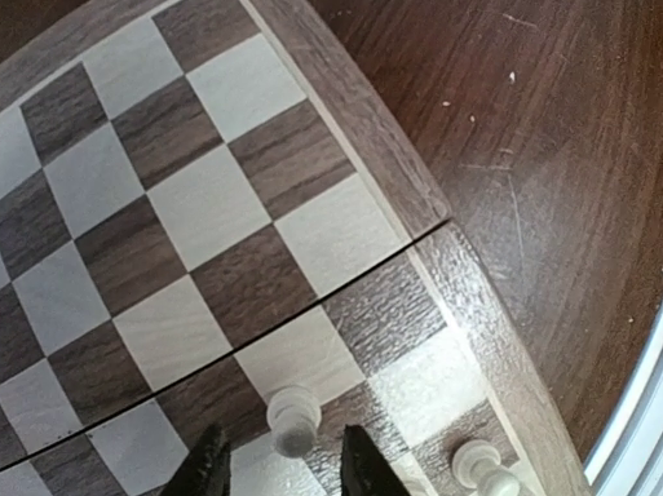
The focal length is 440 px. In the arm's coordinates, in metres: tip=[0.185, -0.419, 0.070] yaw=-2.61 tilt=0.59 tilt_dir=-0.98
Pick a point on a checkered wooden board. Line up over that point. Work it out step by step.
Checkered wooden board: at (171, 196)
Spot straight below the gripper: (290, 413)
Offset right in the picture ≈ -0.038 m
Offset up in the picture ≈ 0.067 m
Picture right, in the arm's axes = (cos(yaw), sin(yaw)) = (cos(-2.61), sin(-2.61)) = (-0.862, -0.507)
Picture up, in the arm's axes = (-sin(yaw), cos(yaw)) = (0.507, -0.862)
Move = offset right * picture right + offset up * picture up = -0.038 * (-0.862, -0.507) + 0.067 * (0.507, -0.862) = (0.067, -0.038) m
New position = tip + move = (0.185, -0.419) + (0.067, -0.038) = (0.252, -0.457) m
Length of the move = sqrt(0.067^2 + (-0.038)^2) = 0.077 m
Lined up before moving (within 0.02 m)? 0.077 >= 0.02, so no
